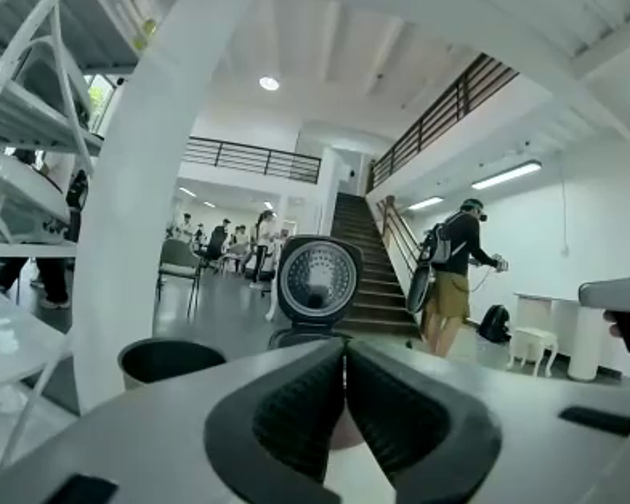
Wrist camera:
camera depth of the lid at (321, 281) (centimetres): 74
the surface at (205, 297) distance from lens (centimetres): 331
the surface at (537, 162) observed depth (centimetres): 197
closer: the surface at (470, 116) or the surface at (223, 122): surface at (470, 116)
